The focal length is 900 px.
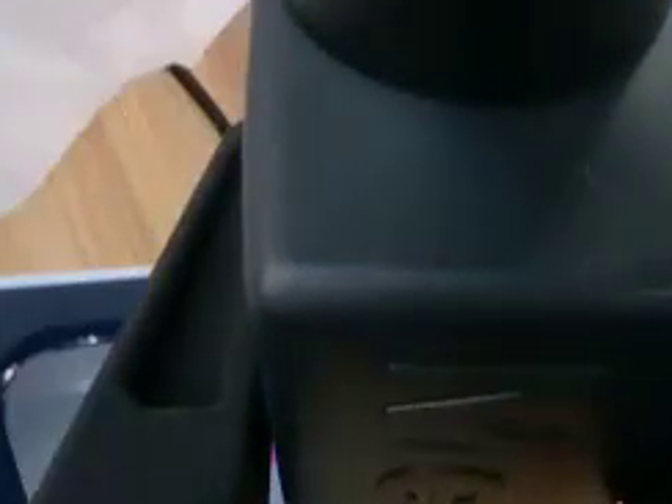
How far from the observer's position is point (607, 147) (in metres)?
0.068

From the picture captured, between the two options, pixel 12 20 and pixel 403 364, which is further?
pixel 12 20

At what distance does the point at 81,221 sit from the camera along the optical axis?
0.271 m

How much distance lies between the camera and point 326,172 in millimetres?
67

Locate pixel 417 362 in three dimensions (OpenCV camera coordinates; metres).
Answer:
(0.006, 0.008, 0.070)

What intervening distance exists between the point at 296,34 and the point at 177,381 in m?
0.035

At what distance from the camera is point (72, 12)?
16.2 centimetres

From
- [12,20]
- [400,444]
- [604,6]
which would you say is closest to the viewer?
[604,6]

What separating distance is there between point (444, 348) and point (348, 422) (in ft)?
0.048

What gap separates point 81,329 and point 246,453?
0.319 ft

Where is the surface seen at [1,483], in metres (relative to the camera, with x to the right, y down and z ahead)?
(-0.051, 0.035, 0.143)

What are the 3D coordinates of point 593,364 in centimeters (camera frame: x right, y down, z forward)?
(2.0, 0.9, 7.0)

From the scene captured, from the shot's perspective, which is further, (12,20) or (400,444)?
(12,20)

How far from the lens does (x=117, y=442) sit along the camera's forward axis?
78 mm

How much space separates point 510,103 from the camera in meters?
0.069

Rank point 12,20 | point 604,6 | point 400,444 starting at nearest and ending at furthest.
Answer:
point 604,6 → point 400,444 → point 12,20

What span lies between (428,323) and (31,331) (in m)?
0.112

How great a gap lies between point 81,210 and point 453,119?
0.222 m

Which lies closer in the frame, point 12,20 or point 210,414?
point 210,414

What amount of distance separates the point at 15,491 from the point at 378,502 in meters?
0.074

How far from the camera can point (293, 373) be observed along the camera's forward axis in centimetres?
7.1

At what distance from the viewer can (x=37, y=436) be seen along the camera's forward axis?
15.7cm

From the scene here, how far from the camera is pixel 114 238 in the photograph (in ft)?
0.918
